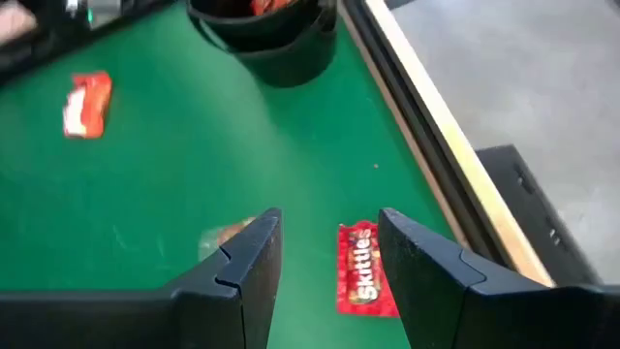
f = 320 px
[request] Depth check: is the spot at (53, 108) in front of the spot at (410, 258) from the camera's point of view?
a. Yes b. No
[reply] b
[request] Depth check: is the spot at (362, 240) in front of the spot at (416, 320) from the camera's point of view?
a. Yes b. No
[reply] b
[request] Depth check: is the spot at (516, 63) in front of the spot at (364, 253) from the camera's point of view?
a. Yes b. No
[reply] b
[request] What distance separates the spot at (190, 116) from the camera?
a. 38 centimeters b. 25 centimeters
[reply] a
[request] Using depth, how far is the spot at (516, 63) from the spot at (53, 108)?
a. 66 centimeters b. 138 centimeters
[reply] b
